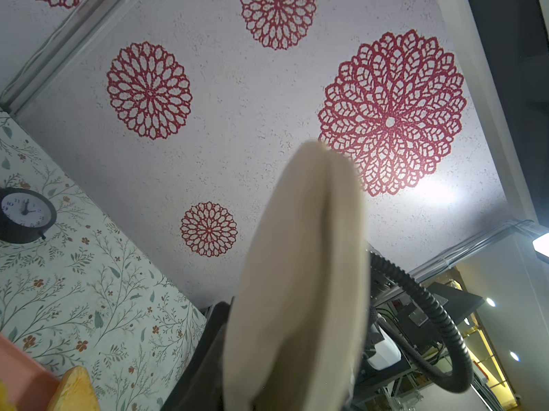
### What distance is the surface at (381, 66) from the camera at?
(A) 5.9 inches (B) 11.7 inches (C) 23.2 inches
(C) 23.2 inches

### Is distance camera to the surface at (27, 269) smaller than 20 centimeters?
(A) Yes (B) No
(B) No

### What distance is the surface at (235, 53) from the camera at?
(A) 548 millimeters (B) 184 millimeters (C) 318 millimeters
(A) 548 millimeters

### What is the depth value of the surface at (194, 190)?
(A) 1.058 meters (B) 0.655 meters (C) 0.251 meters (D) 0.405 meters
(B) 0.655 meters

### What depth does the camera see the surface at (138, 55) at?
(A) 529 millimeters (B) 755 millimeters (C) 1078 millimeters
(A) 529 millimeters

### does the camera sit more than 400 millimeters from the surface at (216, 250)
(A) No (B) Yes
(B) Yes

